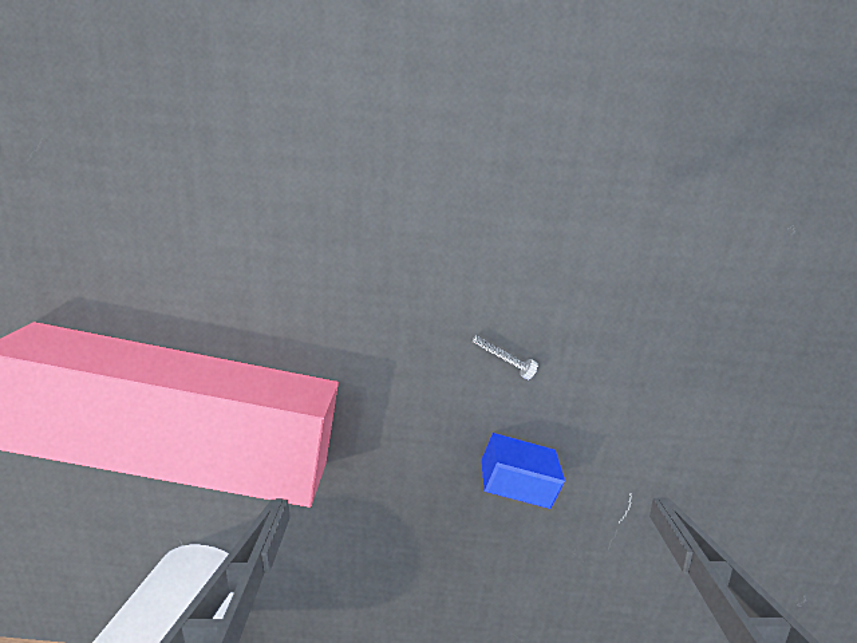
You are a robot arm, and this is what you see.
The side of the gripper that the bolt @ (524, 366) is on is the right.
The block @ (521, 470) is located 5 inches from the end effector's fingertips.
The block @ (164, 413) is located 7 inches from the end effector's fingertips.
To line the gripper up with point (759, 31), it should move 5 inches to the right and 5 inches up.
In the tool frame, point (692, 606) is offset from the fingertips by 6 inches to the right, 7 inches down and 5 inches forward.
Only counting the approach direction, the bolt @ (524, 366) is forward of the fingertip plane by 5 inches.
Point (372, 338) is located 5 inches from the end effector's fingertips.
